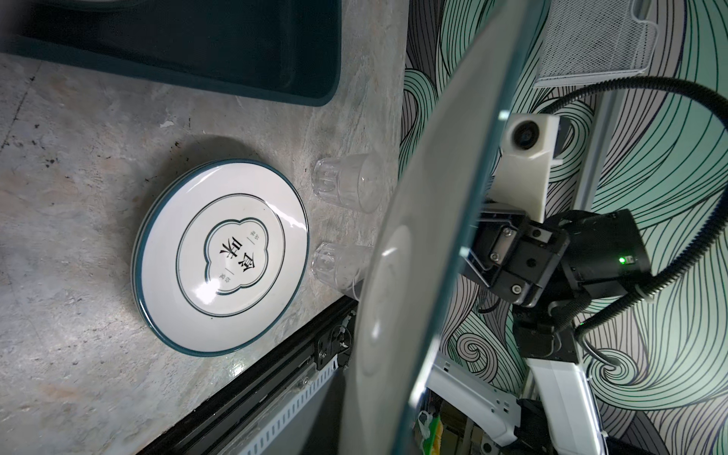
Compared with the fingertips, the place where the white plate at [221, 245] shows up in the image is higher.
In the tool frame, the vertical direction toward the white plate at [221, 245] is down.
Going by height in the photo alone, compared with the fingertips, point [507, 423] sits lower.
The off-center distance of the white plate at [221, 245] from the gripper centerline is 14.4cm left.
